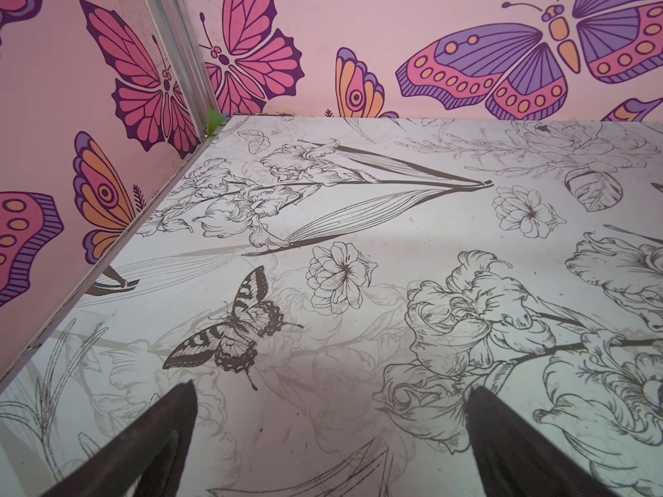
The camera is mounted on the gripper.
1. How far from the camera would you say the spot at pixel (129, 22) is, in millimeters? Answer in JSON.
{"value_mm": 320}
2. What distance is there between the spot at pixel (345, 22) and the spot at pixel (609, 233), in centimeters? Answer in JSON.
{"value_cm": 35.0}
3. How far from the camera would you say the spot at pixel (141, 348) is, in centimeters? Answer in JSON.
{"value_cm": 19.2}
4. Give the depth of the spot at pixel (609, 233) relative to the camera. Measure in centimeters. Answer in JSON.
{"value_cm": 23.0}
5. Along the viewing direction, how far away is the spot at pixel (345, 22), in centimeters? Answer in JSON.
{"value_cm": 34.6}
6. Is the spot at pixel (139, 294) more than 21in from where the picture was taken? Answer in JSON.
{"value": false}
